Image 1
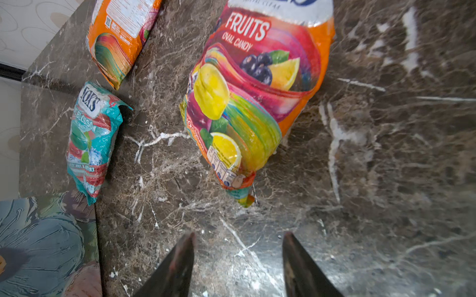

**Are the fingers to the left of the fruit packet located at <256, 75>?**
yep

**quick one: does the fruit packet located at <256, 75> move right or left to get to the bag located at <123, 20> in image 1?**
left

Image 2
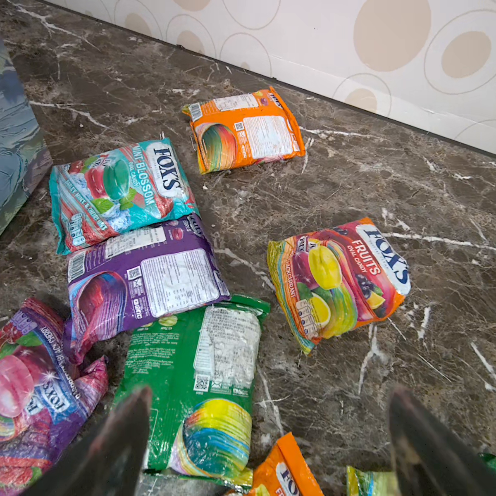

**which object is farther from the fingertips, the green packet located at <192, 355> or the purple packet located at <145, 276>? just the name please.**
purple packet

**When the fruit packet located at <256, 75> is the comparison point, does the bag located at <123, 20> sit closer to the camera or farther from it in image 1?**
farther

